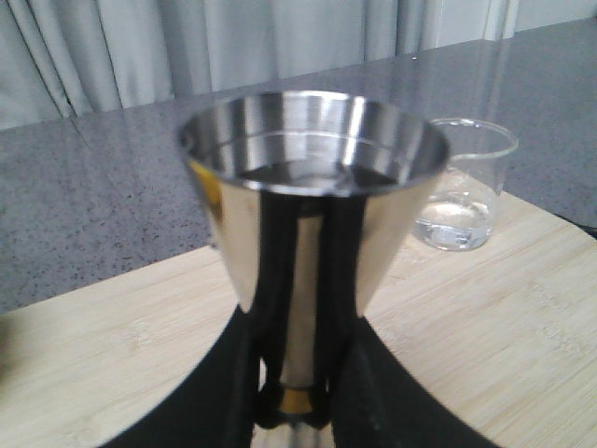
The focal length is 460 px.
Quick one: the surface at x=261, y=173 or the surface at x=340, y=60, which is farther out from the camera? The surface at x=340, y=60.
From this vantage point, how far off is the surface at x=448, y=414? 66 millimetres.
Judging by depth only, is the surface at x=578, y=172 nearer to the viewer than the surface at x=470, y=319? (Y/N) N.
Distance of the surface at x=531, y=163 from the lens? 387 millimetres.
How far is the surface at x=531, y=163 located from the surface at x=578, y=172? 35 millimetres.
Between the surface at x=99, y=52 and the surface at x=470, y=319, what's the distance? 459 millimetres.
